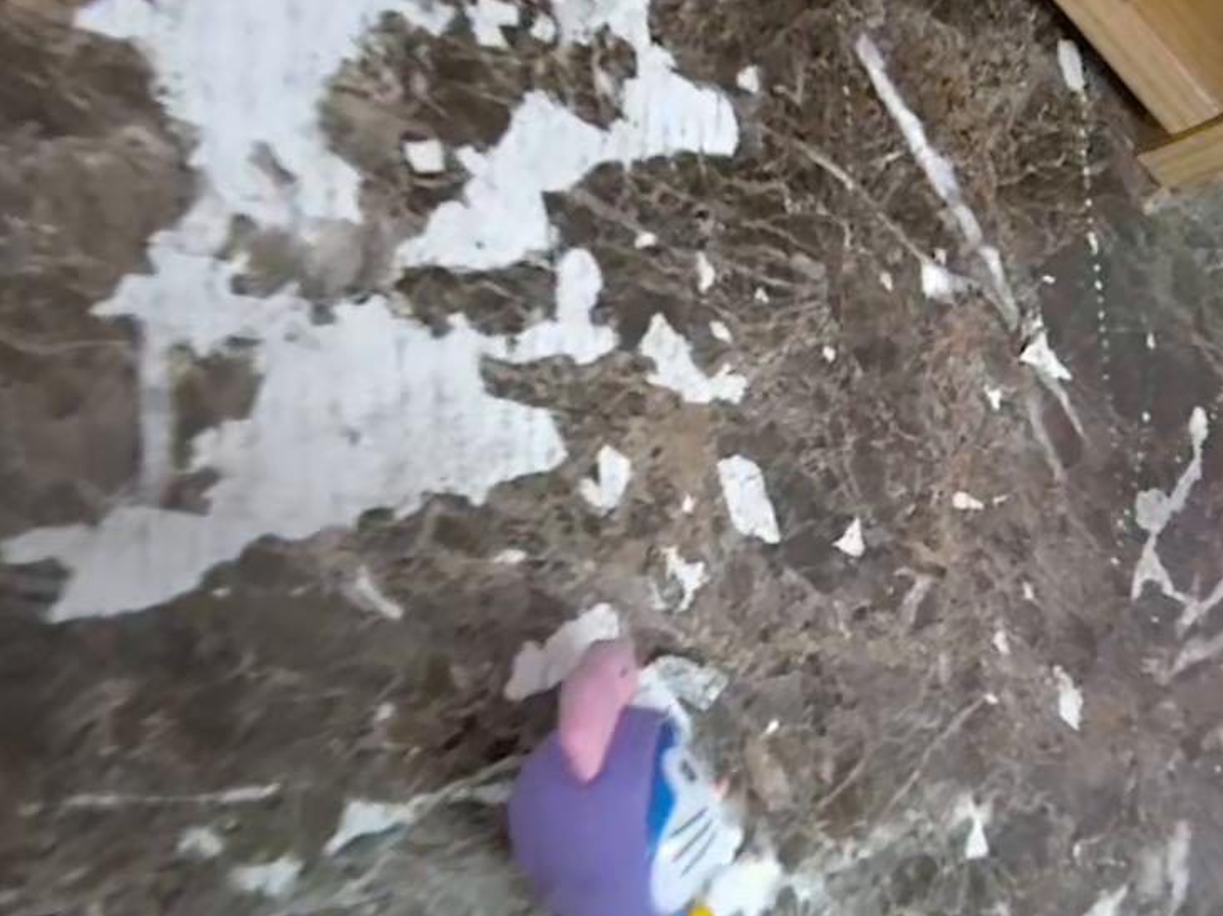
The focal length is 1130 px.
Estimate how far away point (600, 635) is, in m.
0.170
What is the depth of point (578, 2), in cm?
17.2
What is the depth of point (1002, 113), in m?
0.223
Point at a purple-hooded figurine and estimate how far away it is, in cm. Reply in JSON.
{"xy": [625, 833], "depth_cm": 14.0}
